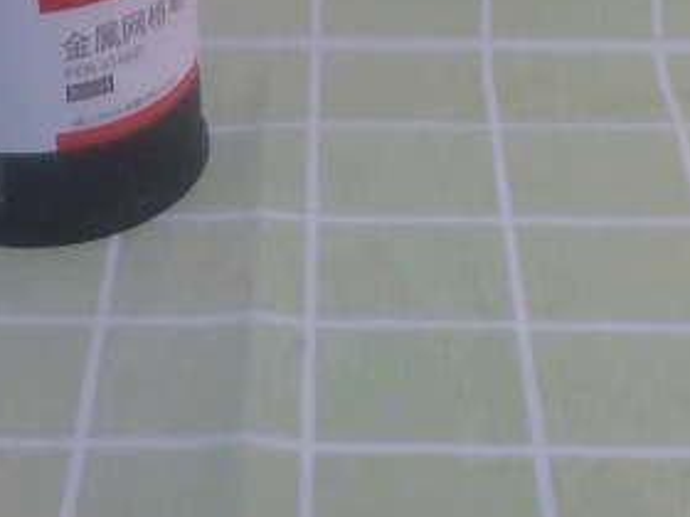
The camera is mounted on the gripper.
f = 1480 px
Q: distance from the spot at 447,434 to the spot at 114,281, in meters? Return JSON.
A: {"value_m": 0.089}
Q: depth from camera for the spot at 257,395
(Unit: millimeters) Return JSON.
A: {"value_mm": 313}
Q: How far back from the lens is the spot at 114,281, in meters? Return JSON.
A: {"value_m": 0.343}
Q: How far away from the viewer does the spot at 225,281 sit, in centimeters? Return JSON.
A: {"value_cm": 34.3}
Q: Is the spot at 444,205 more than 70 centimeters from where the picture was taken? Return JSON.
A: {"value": false}
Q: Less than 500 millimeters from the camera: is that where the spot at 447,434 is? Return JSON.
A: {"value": true}
